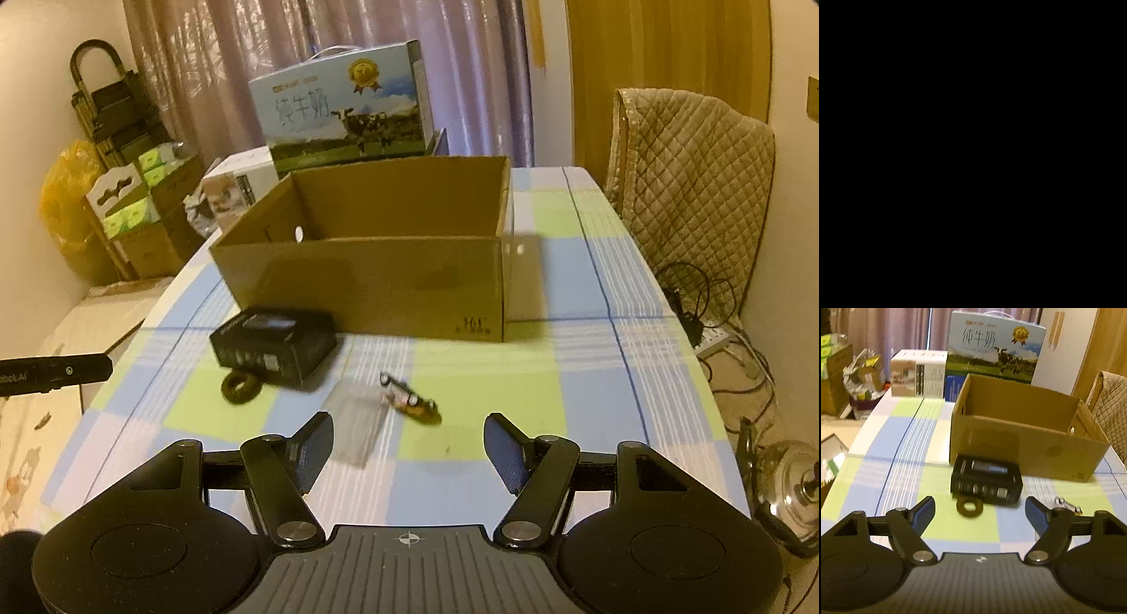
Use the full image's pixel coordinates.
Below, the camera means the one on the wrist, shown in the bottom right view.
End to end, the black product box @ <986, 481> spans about 4.9 inches.
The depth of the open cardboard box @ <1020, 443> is 14.6 inches.
